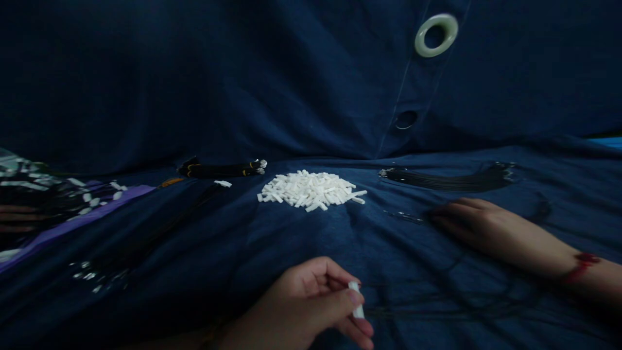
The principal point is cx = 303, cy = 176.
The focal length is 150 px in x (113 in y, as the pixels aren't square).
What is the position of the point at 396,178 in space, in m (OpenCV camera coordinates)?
(0.225, 0.005, 0.372)

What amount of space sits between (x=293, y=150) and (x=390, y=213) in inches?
12.06

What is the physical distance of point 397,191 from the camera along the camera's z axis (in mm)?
331

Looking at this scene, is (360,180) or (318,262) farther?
(360,180)

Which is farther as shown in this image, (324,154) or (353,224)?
(324,154)

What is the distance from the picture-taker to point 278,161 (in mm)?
470

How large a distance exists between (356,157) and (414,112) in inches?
6.97

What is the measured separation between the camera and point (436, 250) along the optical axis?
0.208 meters

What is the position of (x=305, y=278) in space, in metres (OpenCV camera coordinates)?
(0.002, 0.135, 0.154)

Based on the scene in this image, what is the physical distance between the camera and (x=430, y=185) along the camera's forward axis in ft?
1.131

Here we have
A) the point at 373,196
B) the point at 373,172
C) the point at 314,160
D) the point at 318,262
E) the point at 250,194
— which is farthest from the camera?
the point at 314,160

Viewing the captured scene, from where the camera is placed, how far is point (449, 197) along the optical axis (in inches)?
11.94

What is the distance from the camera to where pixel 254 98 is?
0.352 metres

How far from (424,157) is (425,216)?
0.897ft

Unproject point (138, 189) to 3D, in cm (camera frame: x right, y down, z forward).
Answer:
(-43.2, 4.6, 40.4)

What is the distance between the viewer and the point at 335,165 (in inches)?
17.52

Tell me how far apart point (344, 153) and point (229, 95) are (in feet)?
1.094

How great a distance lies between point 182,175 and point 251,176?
22.7 cm

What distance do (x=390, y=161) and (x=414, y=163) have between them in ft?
0.202

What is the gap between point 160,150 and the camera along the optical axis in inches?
17.91

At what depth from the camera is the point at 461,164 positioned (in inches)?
15.61

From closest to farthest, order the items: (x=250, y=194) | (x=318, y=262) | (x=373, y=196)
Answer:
(x=318, y=262) → (x=373, y=196) → (x=250, y=194)

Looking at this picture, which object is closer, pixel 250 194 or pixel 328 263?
pixel 328 263
